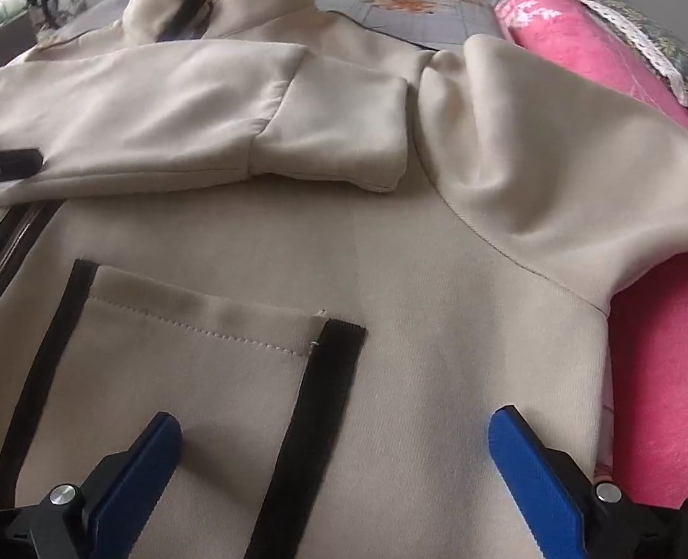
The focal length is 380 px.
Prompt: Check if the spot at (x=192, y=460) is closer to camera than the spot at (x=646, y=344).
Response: yes

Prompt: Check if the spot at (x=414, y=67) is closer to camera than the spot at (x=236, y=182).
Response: no

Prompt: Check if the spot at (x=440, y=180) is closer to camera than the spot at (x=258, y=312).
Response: no

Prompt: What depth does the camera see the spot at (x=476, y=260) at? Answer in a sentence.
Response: The distance from the camera to the spot at (x=476, y=260) is 13.8 centimetres.

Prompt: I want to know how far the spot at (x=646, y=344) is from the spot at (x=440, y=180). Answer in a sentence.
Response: In the real scene, the spot at (x=646, y=344) and the spot at (x=440, y=180) are separated by 12.4 centimetres, point to point.

